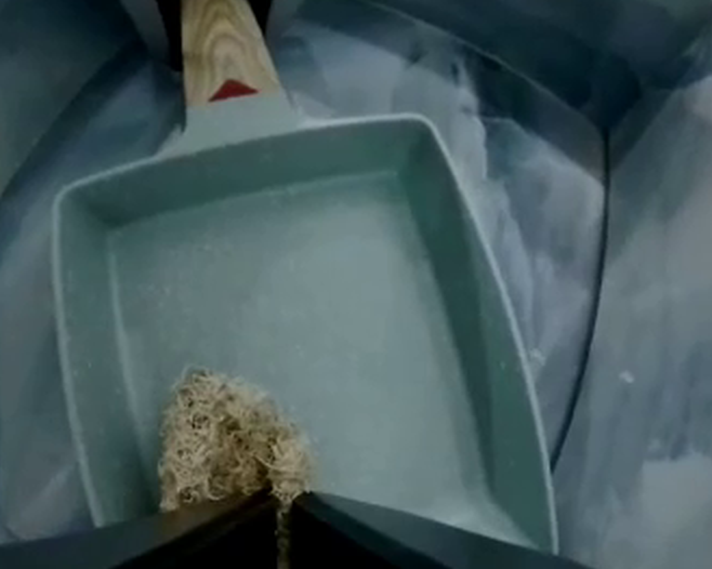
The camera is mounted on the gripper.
> What's the range from the camera to the point at column 492, row 141?
198 mm
> What's the range from the camera to the point at column 319, row 513?
78 mm
> What's the range from the camera to the point at column 557, row 137?
216 mm
> What's the range from the camera to the point at column 128, row 306?
122 mm
